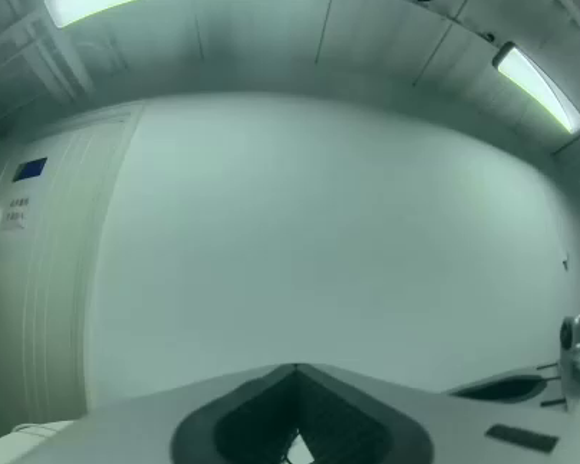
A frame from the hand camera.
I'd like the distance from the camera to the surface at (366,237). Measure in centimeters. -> Approx. 76.5 cm
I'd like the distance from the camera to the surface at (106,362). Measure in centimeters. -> Approx. 46.2 cm
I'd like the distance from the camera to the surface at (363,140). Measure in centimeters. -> Approx. 95.4 cm
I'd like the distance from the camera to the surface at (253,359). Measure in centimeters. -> Approx. 55.6 cm
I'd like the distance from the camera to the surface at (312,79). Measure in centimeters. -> Approx. 107.3 cm
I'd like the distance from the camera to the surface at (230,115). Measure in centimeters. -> Approx. 87.6 cm
